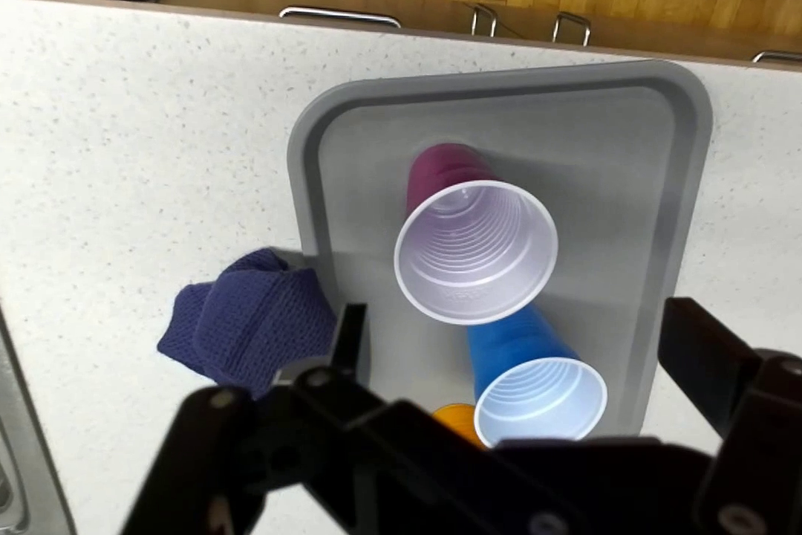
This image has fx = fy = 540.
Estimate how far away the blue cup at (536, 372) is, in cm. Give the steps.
Real span ≈ 8.2 cm
Endpoints: (475, 378), (593, 368)
Apparent span = √((593 − 475)² + (378 − 368)²) = 118 px
Distance from the camera = focal length × real span ÷ apparent span = 540 × 8.2 ÷ 118 = 37.5 cm
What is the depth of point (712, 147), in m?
0.417
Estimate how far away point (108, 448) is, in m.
0.514
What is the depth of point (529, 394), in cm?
42.0
